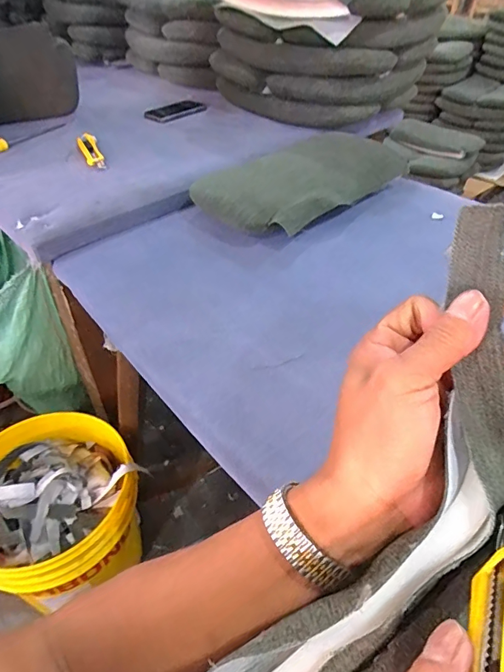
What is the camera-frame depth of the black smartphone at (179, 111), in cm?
112.3
